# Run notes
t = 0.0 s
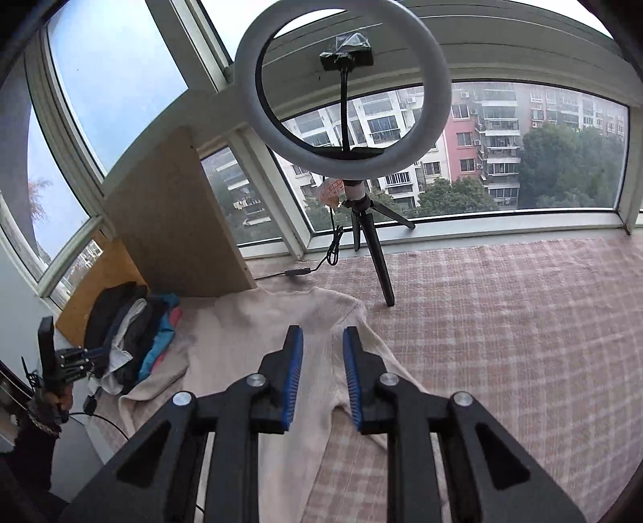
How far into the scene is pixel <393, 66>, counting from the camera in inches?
8.6
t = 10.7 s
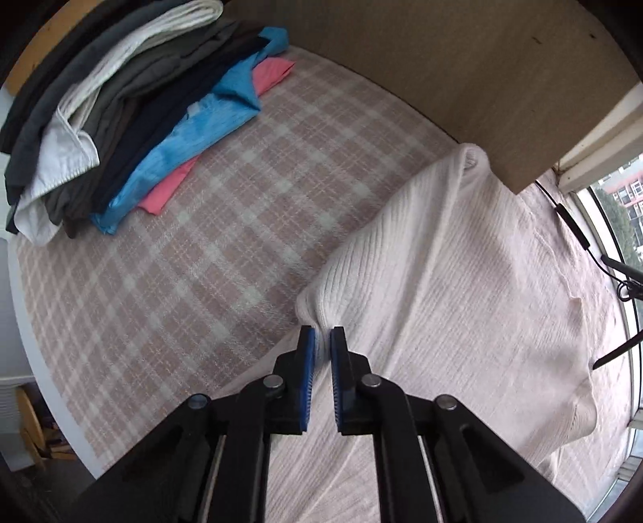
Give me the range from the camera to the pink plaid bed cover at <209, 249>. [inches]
7.1
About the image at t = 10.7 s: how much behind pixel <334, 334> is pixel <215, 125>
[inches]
2.5
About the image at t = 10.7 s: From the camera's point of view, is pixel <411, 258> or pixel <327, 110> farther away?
pixel <327, 110>
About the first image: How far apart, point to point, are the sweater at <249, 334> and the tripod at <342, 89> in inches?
17.8
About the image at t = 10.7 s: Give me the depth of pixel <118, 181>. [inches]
5.7
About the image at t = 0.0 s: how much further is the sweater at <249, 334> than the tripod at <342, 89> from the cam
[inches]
10.2
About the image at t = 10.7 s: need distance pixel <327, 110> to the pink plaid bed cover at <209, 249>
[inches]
6.6
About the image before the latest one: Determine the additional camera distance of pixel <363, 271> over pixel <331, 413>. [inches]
6.9
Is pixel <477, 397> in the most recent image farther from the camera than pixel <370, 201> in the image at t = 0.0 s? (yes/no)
No
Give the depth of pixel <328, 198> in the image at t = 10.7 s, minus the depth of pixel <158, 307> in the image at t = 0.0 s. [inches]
-15.4
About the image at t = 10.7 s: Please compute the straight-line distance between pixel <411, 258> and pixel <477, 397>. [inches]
5.6
